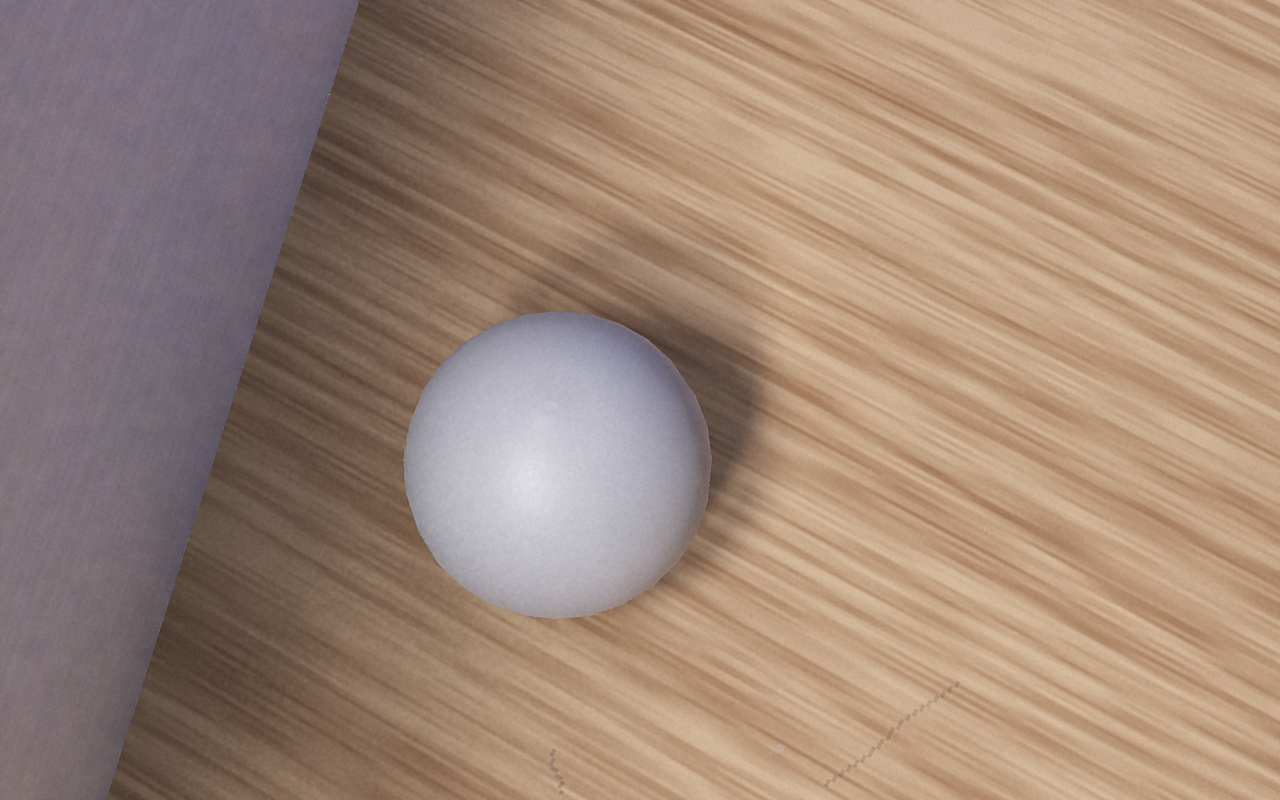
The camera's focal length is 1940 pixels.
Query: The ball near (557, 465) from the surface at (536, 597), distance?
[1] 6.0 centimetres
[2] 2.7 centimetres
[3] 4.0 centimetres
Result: [2] 2.7 centimetres
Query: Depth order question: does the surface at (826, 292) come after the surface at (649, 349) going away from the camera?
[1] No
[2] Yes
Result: [2] Yes
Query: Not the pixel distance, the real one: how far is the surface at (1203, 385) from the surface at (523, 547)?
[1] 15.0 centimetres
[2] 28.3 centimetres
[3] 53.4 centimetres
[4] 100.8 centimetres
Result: [1] 15.0 centimetres
